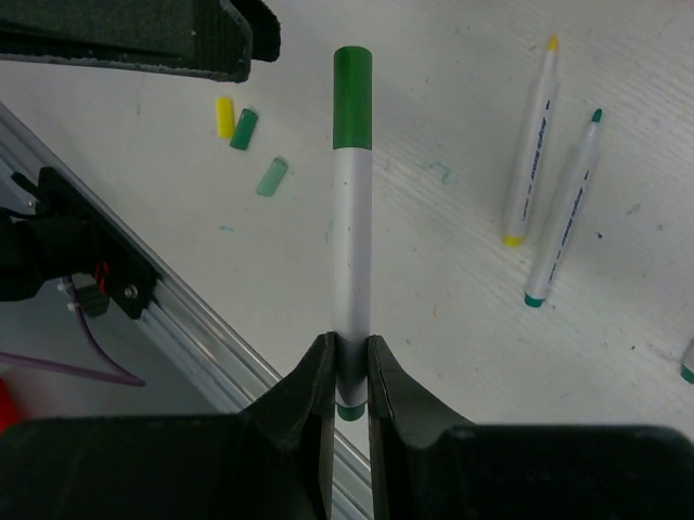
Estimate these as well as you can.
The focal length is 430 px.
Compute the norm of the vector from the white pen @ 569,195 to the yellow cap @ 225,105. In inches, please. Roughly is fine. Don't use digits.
ten inches
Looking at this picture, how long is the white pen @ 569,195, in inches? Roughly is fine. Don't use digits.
four inches
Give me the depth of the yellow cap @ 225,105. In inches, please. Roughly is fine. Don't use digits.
thirteen inches
